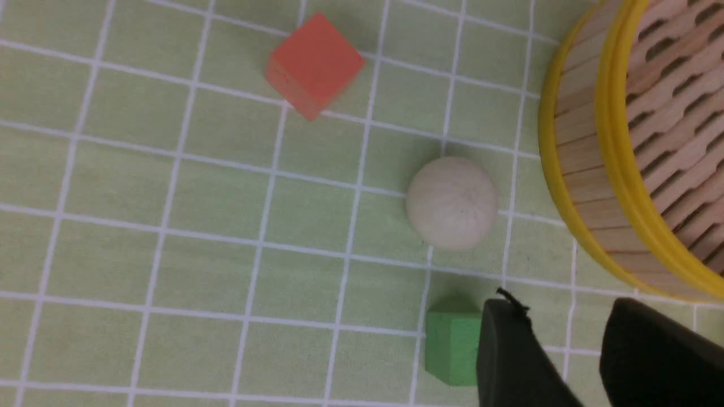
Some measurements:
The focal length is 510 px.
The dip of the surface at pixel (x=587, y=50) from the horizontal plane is 89 degrees.
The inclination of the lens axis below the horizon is 73 degrees.
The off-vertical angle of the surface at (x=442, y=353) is 1 degree.
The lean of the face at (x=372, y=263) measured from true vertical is 90 degrees.
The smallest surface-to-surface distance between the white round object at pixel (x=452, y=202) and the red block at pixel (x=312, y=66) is 6.0 cm.
